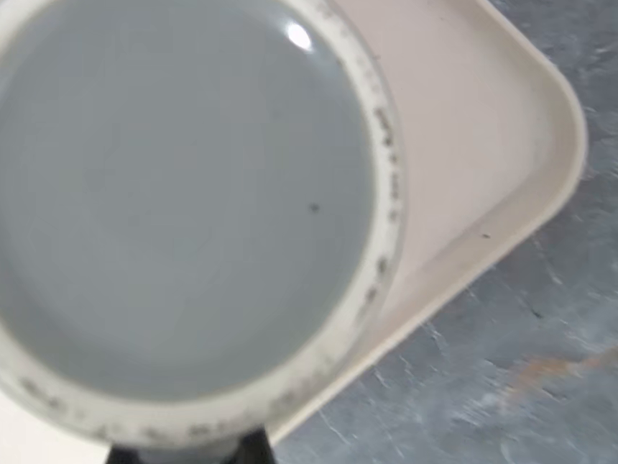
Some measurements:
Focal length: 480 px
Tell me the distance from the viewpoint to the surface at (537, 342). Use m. ~0.200 m.
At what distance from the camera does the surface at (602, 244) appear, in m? ~0.202 m.
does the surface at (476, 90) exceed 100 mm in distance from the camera Yes.
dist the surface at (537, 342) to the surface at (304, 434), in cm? ~8.5 cm.
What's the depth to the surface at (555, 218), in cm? ~20.1 cm.
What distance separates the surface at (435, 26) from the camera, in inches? ~7.8 in.
